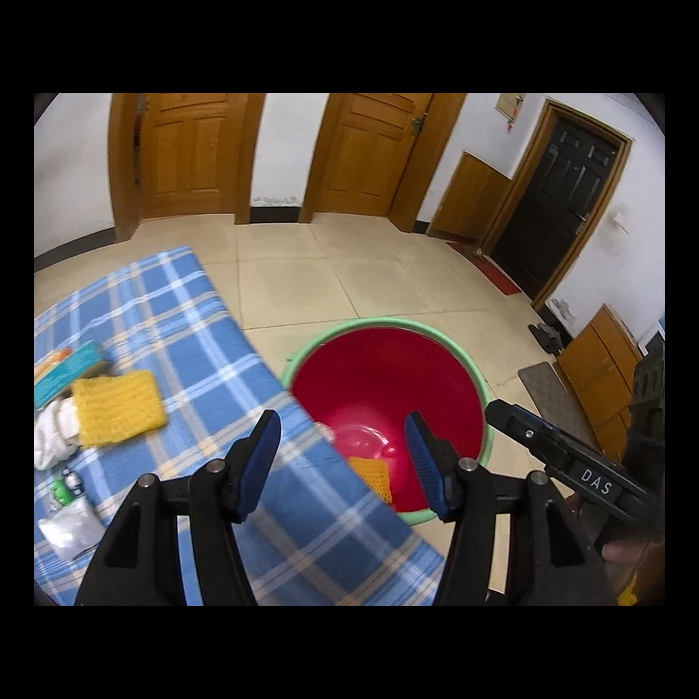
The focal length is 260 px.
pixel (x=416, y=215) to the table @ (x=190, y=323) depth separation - 168.1 cm
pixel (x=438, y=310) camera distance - 135.4 cm
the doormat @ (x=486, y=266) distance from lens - 211.5 cm
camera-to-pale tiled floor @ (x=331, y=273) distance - 131.0 cm
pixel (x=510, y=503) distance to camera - 6.0 cm
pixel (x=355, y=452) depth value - 45.4 cm
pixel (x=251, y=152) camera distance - 109.6 cm
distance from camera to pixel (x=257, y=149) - 109.6 cm
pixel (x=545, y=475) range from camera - 6.1 cm
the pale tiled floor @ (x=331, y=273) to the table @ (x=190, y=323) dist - 115.2 cm
